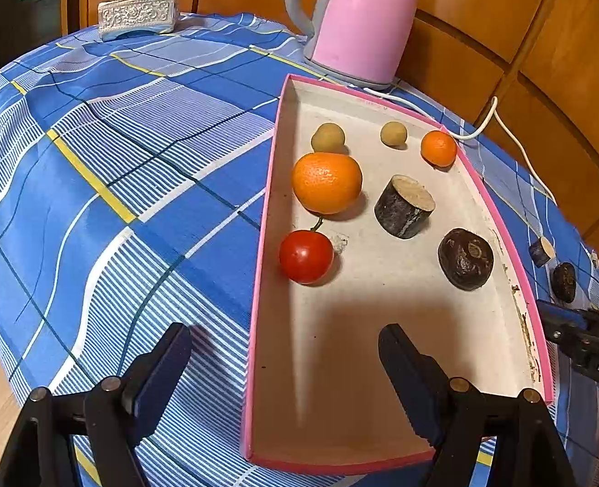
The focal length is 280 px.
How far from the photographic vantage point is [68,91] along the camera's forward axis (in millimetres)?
209

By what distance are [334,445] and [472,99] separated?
579 mm

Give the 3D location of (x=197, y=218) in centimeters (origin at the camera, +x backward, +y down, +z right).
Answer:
(-15.0, -1.4, -5.7)

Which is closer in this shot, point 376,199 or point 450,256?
point 450,256

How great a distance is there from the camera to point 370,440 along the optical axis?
10.2cm

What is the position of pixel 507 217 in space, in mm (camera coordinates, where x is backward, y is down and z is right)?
(-275, -33, 257)

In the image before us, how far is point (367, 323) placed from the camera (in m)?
0.14

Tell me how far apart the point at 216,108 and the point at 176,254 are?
0.546 ft

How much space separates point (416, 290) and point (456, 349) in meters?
0.05

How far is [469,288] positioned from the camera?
0.524 ft

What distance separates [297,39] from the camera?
0.43 meters

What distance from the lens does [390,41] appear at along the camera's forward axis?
0.30 m

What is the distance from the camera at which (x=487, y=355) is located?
144mm

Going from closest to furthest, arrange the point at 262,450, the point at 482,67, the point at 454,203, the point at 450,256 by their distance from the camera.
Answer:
1. the point at 262,450
2. the point at 450,256
3. the point at 454,203
4. the point at 482,67

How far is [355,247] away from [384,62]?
12.36 inches

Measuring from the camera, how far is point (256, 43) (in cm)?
39.3

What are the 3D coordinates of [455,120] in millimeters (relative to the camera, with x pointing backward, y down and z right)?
(-403, -214, 276)

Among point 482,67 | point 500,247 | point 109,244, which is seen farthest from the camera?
point 482,67

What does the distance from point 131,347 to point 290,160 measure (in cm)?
16.1

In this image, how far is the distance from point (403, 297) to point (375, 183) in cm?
9.7

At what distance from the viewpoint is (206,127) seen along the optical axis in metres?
0.21

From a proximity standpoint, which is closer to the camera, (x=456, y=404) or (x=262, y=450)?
(x=456, y=404)
